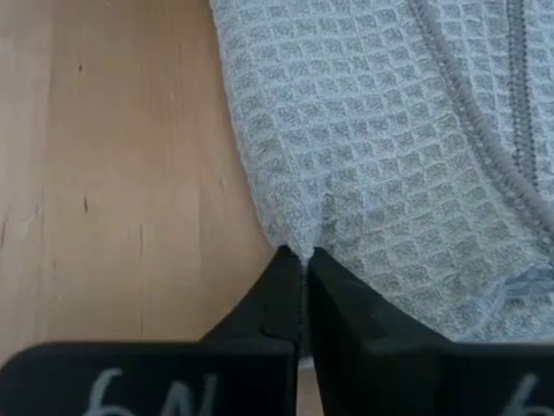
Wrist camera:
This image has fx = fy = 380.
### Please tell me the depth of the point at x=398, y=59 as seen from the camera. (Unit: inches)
5.3

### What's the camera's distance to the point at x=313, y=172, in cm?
11.7

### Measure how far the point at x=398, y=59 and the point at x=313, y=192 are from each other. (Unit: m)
0.061

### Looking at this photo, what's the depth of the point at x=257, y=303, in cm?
7.1

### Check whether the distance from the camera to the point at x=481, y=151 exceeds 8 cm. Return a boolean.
true

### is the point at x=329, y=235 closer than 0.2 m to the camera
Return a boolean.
true

